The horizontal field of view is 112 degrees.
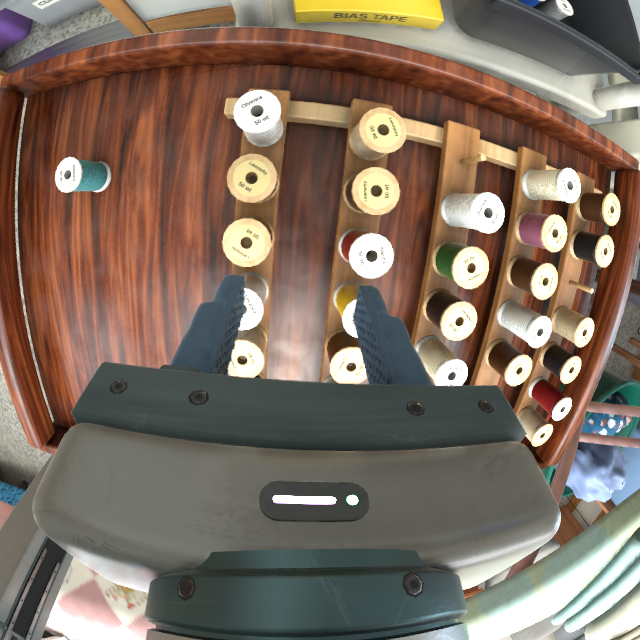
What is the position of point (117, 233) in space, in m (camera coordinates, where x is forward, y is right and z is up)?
(0.253, -0.185, 0.079)

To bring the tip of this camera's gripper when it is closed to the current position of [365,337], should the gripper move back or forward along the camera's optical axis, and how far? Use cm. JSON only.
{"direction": "back", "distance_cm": 2.3}

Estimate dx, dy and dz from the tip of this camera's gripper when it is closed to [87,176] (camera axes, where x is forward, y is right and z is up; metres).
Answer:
(0.035, -0.177, 0.104)

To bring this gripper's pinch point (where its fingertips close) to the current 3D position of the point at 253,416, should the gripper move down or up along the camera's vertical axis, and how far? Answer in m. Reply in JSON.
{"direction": "down", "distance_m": 0.032}

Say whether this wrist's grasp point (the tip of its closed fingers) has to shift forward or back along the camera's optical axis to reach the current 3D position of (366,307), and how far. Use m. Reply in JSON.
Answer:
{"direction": "back", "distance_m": 0.021}

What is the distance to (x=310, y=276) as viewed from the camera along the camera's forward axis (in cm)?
28.3

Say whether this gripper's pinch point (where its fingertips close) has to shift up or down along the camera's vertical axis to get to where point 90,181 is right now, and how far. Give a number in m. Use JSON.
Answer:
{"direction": "up", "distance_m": 0.103}

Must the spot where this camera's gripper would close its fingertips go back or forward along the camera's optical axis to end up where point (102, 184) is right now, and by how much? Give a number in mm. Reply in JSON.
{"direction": "forward", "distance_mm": 64}

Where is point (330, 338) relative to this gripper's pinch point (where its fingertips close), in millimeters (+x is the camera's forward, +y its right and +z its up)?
(104, 18, -27)

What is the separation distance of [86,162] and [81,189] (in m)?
0.023

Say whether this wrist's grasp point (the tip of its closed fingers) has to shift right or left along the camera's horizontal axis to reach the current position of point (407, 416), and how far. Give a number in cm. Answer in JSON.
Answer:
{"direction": "right", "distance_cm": 3.0}

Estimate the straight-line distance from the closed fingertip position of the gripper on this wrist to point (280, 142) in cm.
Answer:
13.3

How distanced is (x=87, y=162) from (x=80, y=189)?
23mm

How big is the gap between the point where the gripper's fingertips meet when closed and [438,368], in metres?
0.134

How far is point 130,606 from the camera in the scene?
0.663 meters

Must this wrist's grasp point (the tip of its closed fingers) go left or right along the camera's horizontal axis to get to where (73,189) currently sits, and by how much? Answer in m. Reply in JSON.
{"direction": "left", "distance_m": 0.183}

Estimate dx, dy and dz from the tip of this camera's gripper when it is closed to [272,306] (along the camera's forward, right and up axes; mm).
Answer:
(126, -33, 1)

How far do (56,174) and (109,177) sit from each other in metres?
0.054

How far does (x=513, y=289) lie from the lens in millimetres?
273

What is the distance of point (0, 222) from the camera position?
0.196 m
